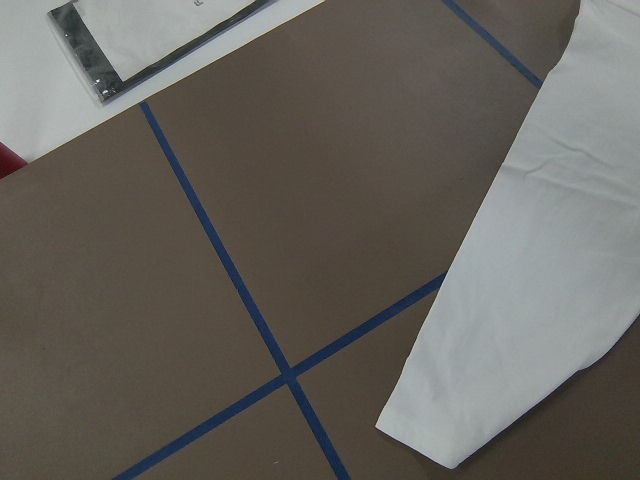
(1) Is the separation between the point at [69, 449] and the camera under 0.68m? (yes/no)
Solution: yes
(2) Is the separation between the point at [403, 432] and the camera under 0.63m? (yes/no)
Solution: yes
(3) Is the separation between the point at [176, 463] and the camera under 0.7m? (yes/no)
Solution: yes
